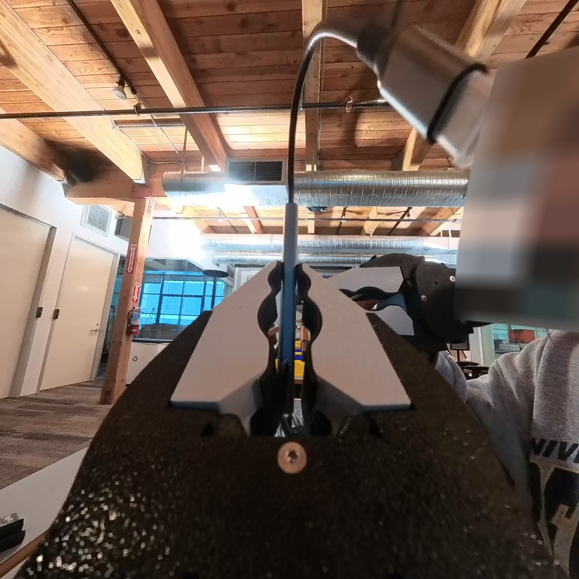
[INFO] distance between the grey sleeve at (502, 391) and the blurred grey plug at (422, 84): 39cm.
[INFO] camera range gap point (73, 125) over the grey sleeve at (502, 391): 222cm.
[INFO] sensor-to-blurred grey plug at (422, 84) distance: 7cm.
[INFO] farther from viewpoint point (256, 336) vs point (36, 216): Point (36, 216).
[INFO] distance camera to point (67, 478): 44cm.
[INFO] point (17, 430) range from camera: 223cm.
